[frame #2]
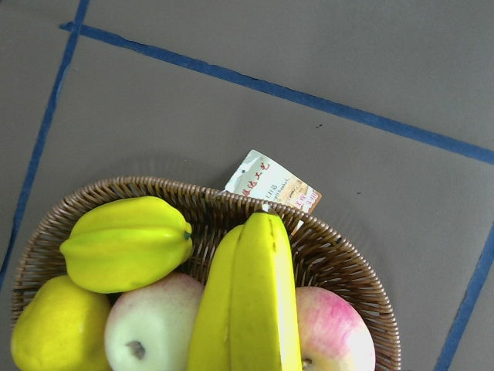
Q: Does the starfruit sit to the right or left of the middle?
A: left
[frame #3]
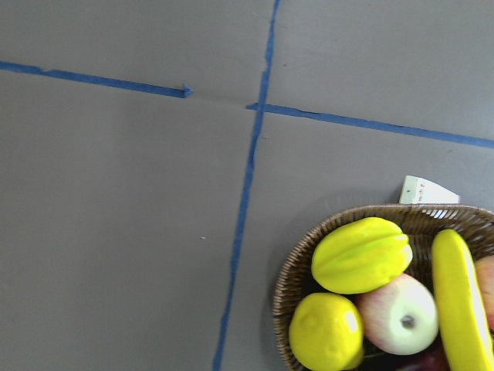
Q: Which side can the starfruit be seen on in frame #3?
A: right
